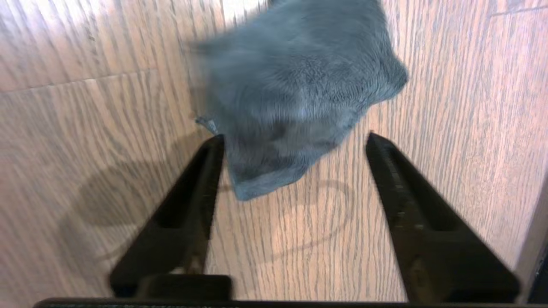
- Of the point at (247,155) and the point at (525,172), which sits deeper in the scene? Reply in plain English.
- Looks like the point at (525,172).
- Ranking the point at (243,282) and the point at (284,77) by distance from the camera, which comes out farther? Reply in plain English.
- The farther one is the point at (243,282).
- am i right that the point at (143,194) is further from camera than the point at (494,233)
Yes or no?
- No.
